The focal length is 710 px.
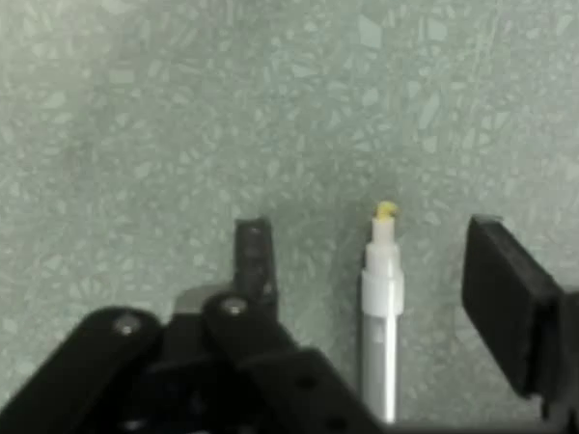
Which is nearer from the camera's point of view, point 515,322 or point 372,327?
point 515,322

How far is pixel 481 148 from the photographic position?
187 millimetres

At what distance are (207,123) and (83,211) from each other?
0.042m

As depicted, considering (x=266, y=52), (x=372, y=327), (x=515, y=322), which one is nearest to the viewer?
(x=515, y=322)

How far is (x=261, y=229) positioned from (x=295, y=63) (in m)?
0.047

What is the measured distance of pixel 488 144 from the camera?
18.7cm

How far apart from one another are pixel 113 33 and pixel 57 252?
0.062 meters

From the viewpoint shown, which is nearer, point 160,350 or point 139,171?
point 160,350

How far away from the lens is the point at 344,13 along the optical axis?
0.575 ft

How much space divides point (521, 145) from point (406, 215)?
34 millimetres

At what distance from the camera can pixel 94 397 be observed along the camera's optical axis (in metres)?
0.099

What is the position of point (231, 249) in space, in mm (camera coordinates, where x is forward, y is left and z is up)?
(194, 16, -9)

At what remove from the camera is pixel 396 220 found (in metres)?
0.193

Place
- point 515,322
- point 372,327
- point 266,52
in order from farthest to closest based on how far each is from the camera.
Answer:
1. point 372,327
2. point 266,52
3. point 515,322

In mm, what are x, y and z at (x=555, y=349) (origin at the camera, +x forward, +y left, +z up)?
(125, -45, -22)

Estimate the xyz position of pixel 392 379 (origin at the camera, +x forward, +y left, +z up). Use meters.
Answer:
(0.202, -0.028, -0.045)

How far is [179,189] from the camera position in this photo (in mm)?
188

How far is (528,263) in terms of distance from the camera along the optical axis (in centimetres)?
14.7

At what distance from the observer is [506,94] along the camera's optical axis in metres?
0.183

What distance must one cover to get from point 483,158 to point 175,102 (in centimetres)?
8.2

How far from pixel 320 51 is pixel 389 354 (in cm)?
8.5

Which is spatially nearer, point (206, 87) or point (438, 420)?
point (206, 87)

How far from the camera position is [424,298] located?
20.1cm
